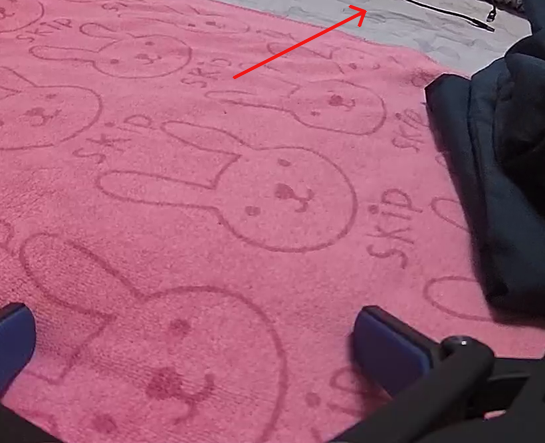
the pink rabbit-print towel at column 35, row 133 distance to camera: 21.1 cm
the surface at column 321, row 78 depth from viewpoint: 32.4 cm
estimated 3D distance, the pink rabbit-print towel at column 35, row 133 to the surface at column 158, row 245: 9.6 cm
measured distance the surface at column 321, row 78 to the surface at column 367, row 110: 4.9 cm
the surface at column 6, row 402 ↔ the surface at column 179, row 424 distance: 4.5 cm
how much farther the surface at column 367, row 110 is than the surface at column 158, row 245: 12.5 cm
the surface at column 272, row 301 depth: 15.9 cm
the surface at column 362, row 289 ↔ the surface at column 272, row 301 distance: 3.4 cm
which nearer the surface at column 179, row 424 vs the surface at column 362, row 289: the surface at column 179, row 424
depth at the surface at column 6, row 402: 10.7 cm
